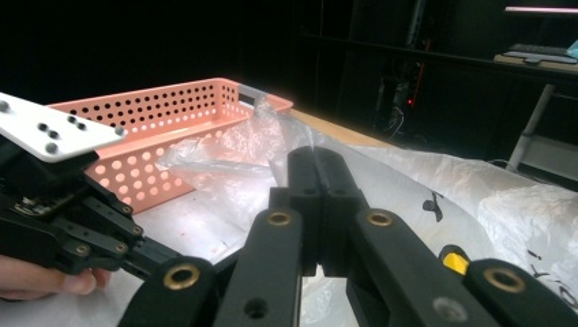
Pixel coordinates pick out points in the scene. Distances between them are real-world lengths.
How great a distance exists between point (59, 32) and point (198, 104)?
63.6cm

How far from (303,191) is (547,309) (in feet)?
0.18

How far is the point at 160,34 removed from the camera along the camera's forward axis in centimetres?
105.5

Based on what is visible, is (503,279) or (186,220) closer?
(503,279)

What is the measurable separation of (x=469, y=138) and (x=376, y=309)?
5.878 feet

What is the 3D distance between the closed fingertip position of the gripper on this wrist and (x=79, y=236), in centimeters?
16.4

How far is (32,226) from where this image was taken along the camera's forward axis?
0.558ft

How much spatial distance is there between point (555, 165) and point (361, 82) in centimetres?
95.1

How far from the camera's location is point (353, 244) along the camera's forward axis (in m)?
0.07

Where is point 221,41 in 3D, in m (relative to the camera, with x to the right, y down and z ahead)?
(-0.286, -0.520, 1.260)

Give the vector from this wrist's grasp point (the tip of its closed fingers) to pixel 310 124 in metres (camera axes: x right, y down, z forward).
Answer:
(0.035, -0.086, 0.497)

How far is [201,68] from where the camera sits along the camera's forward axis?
122.3 cm

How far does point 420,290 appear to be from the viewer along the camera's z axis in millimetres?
50

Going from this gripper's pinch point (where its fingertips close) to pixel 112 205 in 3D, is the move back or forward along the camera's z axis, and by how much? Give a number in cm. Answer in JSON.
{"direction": "forward", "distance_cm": 11.1}

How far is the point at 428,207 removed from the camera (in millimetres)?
168

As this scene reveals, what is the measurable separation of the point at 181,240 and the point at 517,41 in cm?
187.7

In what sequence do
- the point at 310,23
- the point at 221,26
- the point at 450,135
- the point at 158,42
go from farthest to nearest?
the point at 450,135 > the point at 310,23 > the point at 221,26 > the point at 158,42

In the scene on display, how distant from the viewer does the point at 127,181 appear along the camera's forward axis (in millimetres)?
309

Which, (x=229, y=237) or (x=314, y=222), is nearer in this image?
(x=314, y=222)

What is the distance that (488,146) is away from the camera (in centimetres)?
148.7

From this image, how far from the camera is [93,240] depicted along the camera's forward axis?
0.623 ft

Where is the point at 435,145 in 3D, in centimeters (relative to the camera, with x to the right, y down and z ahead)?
(88.6, -11.0, 177.9)

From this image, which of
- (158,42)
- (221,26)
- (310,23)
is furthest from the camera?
(310,23)

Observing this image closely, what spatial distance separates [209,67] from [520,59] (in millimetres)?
1139

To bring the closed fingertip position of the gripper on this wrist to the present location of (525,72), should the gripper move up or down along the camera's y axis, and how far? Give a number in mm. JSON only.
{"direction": "up", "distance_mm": 262}

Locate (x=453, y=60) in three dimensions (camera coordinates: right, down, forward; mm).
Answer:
(518, -323, 926)

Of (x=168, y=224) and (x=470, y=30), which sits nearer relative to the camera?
(x=168, y=224)
